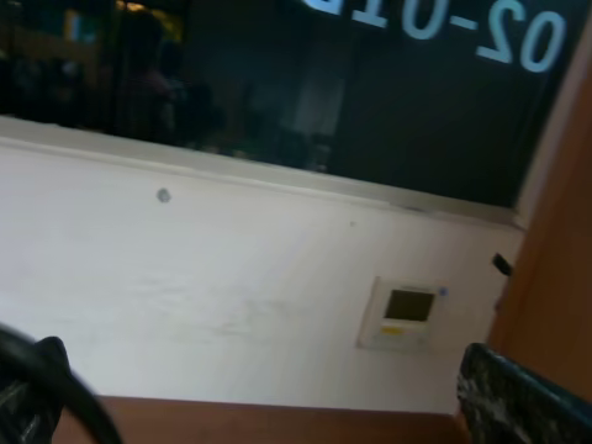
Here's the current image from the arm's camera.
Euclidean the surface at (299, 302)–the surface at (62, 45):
0.498 m
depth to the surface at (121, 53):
0.527 m
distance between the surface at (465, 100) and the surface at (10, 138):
0.661 m
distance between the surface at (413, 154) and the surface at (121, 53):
0.466 m
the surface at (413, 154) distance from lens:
0.666 m
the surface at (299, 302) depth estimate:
0.634 m
